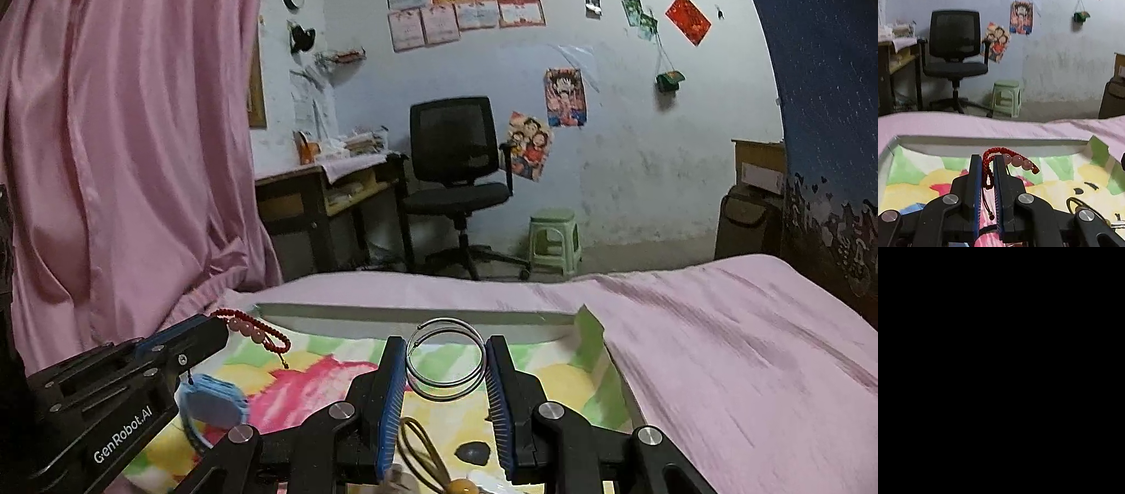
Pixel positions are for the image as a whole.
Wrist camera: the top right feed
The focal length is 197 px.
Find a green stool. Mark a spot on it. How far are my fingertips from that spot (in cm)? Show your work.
Where the fingertips would meet: pixel (986, 161), depth ≈ 13.1 cm
Green stool: pixel (1006, 96), depth ≈ 184.7 cm
Forward = object depth − fingertip depth = 184.7 − 13.1 = 171.6 cm
Right of the fingertips ≈ 18.4 cm
Down from the fingertips ≈ -17.0 cm
Straight-line distance = √(forward² + right² + down²) = √(171.6² + 18.4² + (-17.0)²) = 173.4 cm
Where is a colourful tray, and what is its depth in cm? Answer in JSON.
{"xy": [884, 169], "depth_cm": 21.4}
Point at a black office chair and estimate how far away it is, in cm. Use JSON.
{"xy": [954, 54], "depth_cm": 169.6}
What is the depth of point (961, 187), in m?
0.085
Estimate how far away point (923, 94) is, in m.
1.954
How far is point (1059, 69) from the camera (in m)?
2.147
